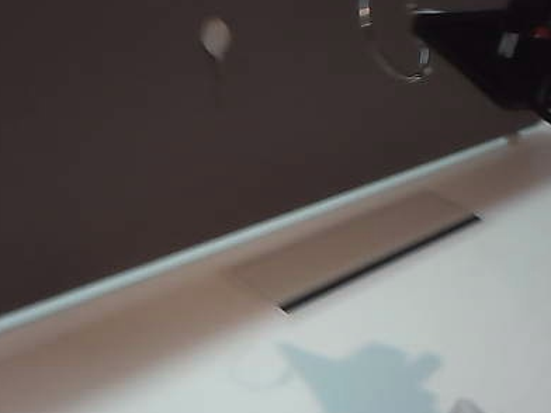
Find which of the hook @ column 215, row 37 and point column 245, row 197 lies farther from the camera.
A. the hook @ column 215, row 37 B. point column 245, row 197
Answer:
B.
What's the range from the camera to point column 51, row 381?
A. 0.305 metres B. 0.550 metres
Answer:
B.
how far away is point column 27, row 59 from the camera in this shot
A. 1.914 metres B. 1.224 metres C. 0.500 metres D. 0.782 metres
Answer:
C.
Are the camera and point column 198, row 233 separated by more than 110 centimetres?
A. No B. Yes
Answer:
A.
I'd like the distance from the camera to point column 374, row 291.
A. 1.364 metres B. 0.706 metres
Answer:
B.
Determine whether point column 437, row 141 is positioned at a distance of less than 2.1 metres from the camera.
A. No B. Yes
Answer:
B.
